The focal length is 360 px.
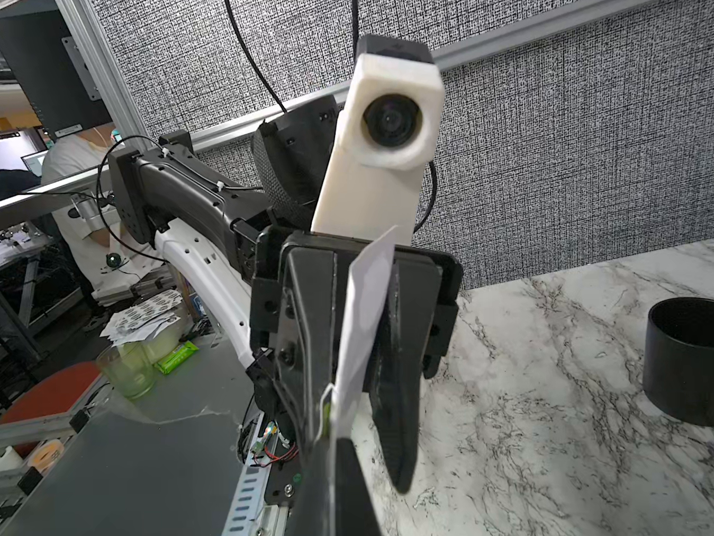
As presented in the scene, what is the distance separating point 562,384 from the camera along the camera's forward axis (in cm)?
49.4

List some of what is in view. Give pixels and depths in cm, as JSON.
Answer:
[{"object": "matt black cup", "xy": [697, 369], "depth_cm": 38.2}]

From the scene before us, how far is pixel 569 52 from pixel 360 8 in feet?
1.172

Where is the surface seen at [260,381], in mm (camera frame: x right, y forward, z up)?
(-120, 430, -129)

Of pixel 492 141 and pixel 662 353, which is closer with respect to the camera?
pixel 662 353

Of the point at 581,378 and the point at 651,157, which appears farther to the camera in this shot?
the point at 651,157

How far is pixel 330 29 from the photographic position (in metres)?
0.597

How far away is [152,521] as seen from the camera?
0.467 m

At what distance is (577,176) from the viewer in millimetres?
700

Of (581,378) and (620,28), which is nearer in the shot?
(581,378)

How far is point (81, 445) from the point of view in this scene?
0.631 m

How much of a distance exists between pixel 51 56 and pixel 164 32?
0.297m

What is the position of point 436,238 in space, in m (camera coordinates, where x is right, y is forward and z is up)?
(0.165, 0.769, 0.060)

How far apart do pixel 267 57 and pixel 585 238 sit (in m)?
0.702

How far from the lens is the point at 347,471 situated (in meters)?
0.073

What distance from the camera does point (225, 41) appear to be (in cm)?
60.6

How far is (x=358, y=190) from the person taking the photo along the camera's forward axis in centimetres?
14.1

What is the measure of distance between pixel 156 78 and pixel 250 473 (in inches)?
25.74
